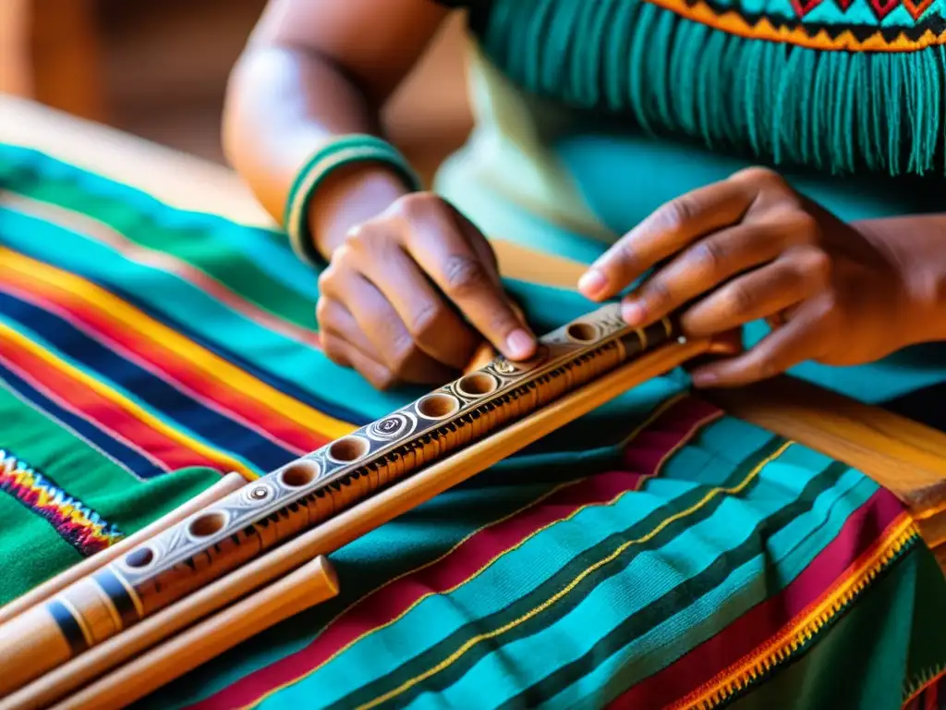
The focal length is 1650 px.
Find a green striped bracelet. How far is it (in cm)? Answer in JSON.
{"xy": [322, 170], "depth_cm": 85.0}
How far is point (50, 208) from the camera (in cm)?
92.2
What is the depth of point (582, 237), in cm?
97.9
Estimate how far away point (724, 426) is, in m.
0.756
